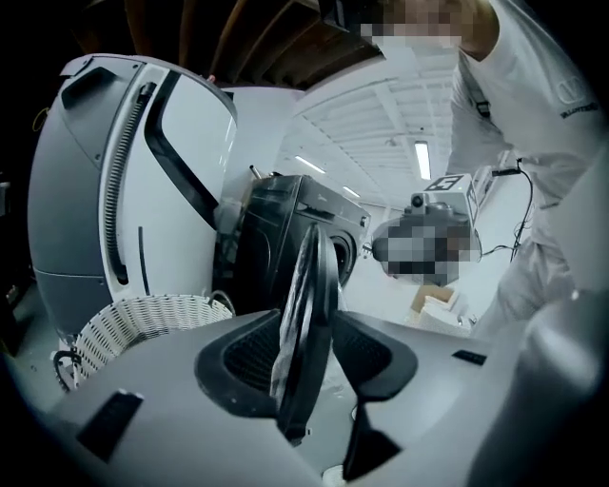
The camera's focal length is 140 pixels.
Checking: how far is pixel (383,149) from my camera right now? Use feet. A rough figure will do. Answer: 8 feet.
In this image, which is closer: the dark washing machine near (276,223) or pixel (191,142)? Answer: Pixel (191,142).
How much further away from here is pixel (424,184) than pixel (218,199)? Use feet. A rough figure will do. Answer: 8 feet.
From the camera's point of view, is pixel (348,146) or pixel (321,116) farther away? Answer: Pixel (348,146).
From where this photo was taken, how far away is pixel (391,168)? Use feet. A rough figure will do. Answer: 10 feet.
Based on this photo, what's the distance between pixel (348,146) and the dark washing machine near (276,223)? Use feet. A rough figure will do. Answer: 11 feet.
